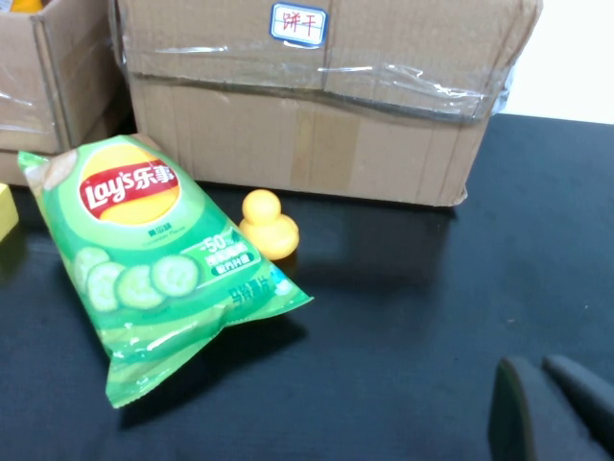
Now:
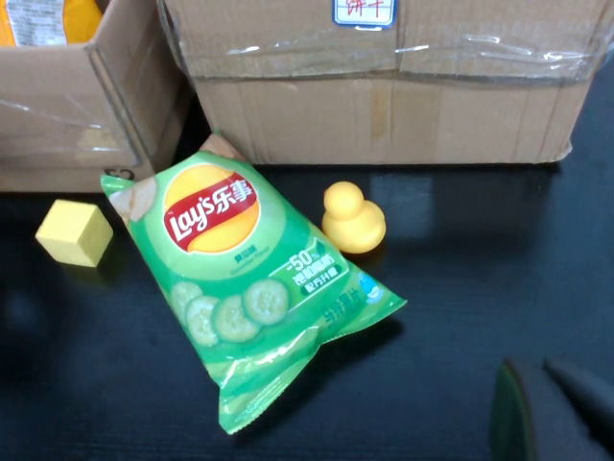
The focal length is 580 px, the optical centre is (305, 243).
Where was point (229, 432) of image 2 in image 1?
[115, 406]
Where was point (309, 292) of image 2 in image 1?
[219, 273]
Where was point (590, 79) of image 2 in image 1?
[485, 120]
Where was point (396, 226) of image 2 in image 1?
[309, 242]
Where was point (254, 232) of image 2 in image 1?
[171, 212]
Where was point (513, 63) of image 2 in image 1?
[422, 97]
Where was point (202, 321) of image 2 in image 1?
[105, 286]
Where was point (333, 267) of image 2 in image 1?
[246, 254]
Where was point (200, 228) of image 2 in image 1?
[116, 199]
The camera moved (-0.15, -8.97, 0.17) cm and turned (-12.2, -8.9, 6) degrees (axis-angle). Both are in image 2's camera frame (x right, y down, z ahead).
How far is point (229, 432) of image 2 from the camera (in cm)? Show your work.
In image 1: (115, 406)
Lens distortion: small
Corrected for the turn = (115, 406) rotated by (12.2, 8.9, -6) degrees = (226, 288)
Shift in y = 288 - 432 = -144 px
Pixels from centre = 288 - 243 = 45 px
Depth = (focal length * move down - pixels from centre * move ahead) / shift = (580 * (-8.97) - 45 * 0.17) / (-144) = (-5202.6 - 7.65) / (-144) = -5210.25 / (-144) = 36.2 cm
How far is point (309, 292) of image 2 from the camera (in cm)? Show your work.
In image 1: (219, 273)
Lens distortion: small
Corrected for the turn = (219, 273) rotated by (12.2, 8.9, -6) degrees = (307, 153)
Shift in y = 153 - 292 = -139 px
Pixels from centre = 153 - 243 = -90 px
Depth = (focal length * move down - pixels from centre * move ahead) / shift = (580 * (-8.97) - (-90) * 0.17) / (-139) = (-5202.6 - (-15.3)) / (-139) = -5187.3 / (-139) = 37.3 cm
